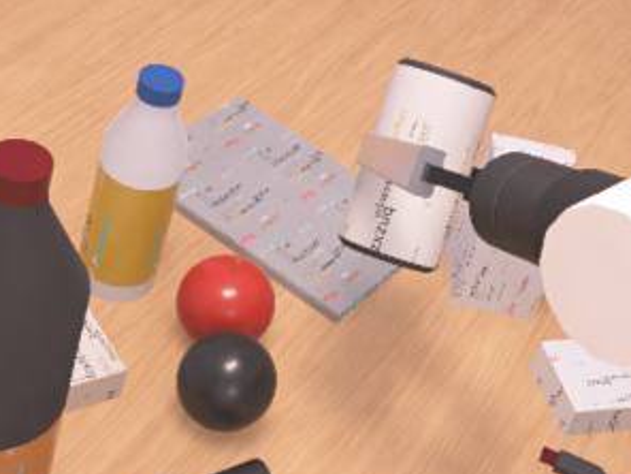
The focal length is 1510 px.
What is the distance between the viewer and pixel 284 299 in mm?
1130

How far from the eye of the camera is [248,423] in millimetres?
1000

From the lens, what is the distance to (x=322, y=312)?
3.695 ft

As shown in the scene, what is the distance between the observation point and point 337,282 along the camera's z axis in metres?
1.142
